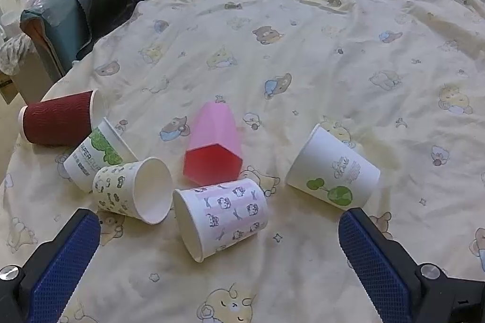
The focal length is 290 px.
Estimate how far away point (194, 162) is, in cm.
31.0
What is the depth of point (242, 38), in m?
0.576
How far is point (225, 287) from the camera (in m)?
0.233
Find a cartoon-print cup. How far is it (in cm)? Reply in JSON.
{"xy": [216, 216], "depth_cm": 23.1}
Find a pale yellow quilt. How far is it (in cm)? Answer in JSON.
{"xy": [439, 73], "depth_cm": 37.1}
